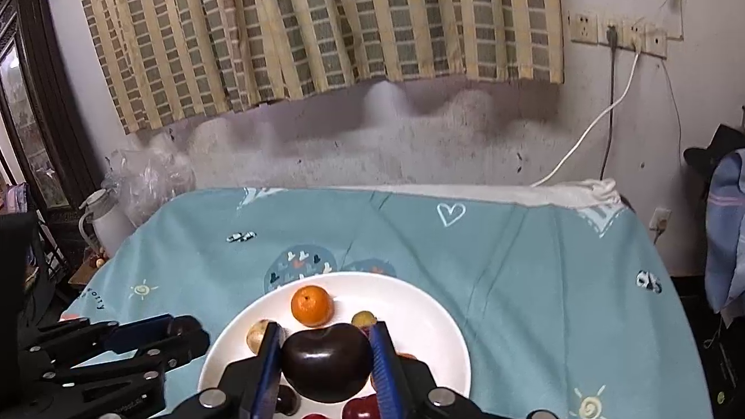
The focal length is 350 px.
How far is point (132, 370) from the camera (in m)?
0.144
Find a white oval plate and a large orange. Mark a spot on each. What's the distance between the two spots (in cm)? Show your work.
White oval plate: pixel (423, 330), depth ≈ 32.6 cm
Large orange: pixel (310, 303), depth ≈ 36.3 cm
Difference in the image plane ≈ 11.5 cm
Depth difference = 36.3 − 32.6 = 3.7 cm
Total distance = √(difference in the image plane² + depth difference²) = √(11.5² + 3.7²) = 12.1 cm
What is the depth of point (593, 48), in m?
0.594
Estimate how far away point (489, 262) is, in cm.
38.4
